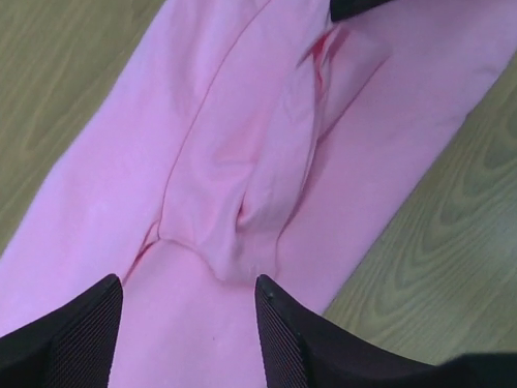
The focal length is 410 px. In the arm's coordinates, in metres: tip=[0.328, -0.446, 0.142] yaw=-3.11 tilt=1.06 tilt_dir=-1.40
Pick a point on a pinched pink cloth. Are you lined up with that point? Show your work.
Pinched pink cloth: at (261, 136)
Where the gripper would land if it went straight down: (236, 292)
Offset right in the picture ~ 0.019 m
Offset up in the picture ~ 0.104 m
Picture right, in the arm's axes = (cos(yaw), sin(yaw)) = (cos(-3.11), sin(-3.11)) = (-1.000, -0.032)
Picture up, in the arm's axes = (-sin(yaw), cos(yaw)) = (0.032, -1.000)
Move = offset right * picture right + offset up * picture up = 0.019 * (-1.000, -0.032) + 0.104 * (0.032, -1.000) = (-0.016, -0.105) m
Target = tip + move = (0.328, -0.446) + (-0.016, -0.105) = (0.312, -0.551) m
Distance to move = sqrt((-0.016)**2 + (-0.105)**2) = 0.106 m
Lined up (within 0.02 m)? 0.106 >= 0.02, so no
